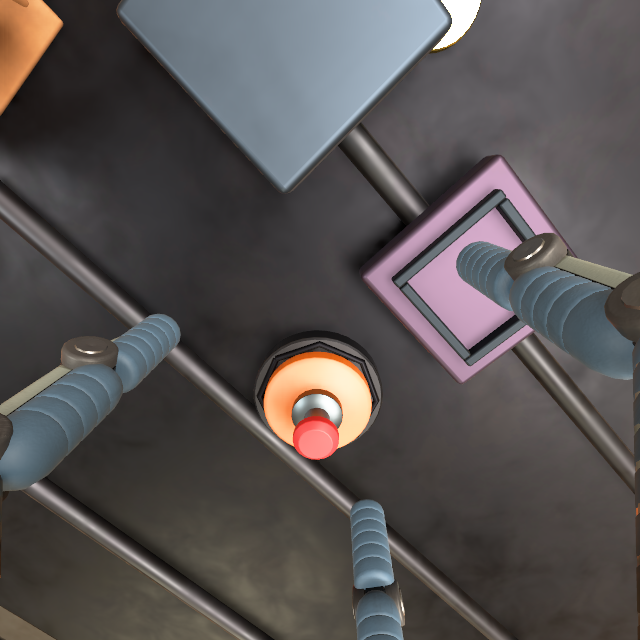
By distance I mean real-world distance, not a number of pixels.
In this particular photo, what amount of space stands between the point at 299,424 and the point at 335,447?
33 mm

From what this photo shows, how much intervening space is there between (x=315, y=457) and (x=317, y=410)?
0.04 m

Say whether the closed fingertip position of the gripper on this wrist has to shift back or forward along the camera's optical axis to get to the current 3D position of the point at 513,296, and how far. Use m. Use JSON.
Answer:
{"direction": "back", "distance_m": 0.064}

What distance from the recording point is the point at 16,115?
30.7cm

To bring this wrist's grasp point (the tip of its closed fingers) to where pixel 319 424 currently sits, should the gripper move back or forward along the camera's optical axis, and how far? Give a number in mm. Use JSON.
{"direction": "forward", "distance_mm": 133}

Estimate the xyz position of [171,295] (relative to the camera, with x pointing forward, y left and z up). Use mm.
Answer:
(353, 133, 22)

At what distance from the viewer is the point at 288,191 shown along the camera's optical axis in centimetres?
27.6

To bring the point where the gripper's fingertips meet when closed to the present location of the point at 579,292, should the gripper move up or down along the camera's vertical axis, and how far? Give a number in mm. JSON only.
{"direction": "up", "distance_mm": 30}

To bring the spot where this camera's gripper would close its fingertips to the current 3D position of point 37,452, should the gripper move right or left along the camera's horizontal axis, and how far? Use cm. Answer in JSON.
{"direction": "left", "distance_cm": 6.6}

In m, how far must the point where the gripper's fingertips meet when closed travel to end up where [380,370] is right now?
0.22

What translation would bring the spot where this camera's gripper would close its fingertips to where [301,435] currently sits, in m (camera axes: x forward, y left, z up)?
(0.133, 0.019, -0.063)

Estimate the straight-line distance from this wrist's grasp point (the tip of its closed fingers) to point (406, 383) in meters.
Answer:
0.23

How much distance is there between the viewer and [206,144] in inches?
12.25

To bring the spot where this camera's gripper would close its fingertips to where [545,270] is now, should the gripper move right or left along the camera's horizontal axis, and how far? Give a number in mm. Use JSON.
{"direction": "right", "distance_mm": 49}

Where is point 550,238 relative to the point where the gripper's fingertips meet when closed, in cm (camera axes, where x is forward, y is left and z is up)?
(-6.4, -5.4, 4.5)

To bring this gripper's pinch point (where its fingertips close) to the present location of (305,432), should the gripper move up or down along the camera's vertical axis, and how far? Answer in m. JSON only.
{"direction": "down", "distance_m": 0.060}

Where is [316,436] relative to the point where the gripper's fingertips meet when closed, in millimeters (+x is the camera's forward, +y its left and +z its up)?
(133, 8, -63)

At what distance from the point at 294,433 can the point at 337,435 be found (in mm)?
33

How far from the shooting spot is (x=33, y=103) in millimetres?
304

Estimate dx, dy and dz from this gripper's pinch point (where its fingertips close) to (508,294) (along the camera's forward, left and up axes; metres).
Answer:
(-0.054, -0.048, 0.031)
